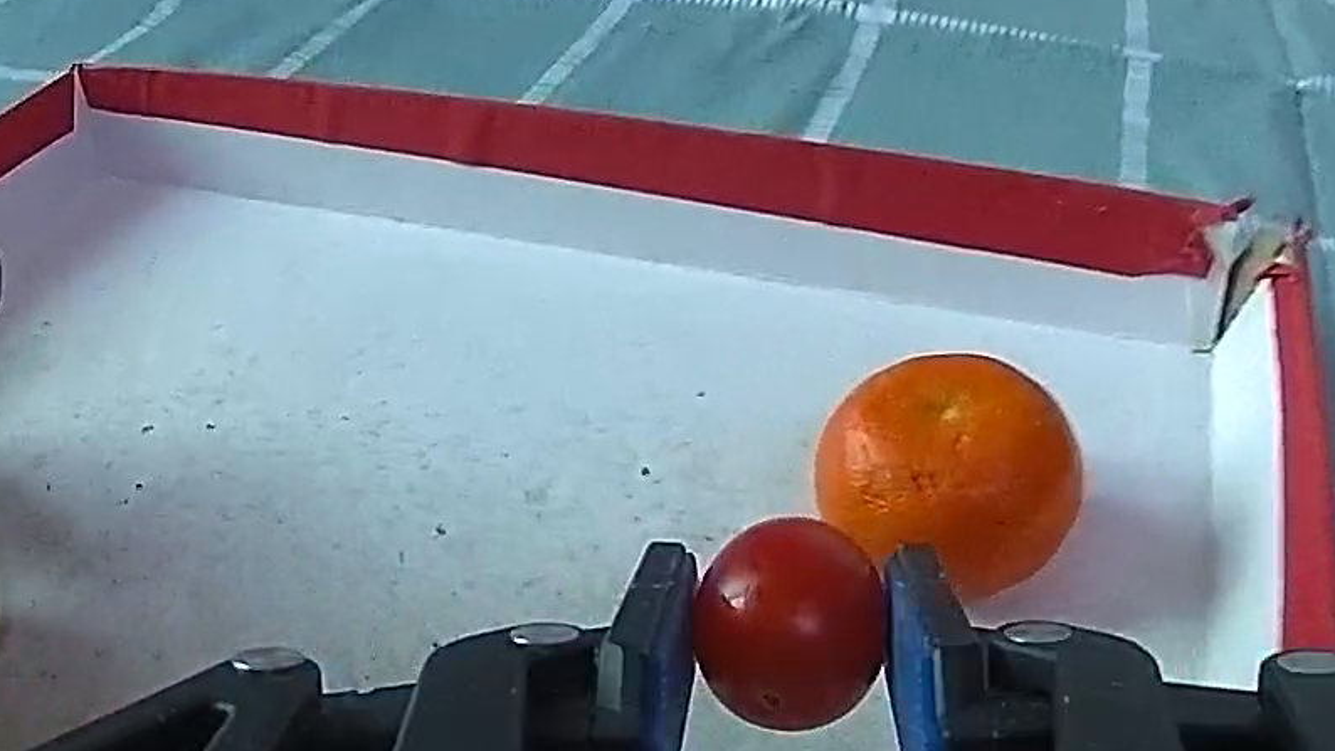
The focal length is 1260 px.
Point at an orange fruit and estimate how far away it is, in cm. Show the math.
Position in the image: (954, 456)
Endpoints: (840, 405), (1066, 534)
Size in the image = √((1066 − 840)² + (534 − 405)²) = 260 px
Physical size ≈ 4.3 cm
Distance = focal length × physical size ÷ size in the image = 1260 × 4.3 ÷ 260 = 20.8 cm
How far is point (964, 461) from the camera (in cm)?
19.6
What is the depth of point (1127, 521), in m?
0.23
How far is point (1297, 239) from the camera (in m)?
0.25
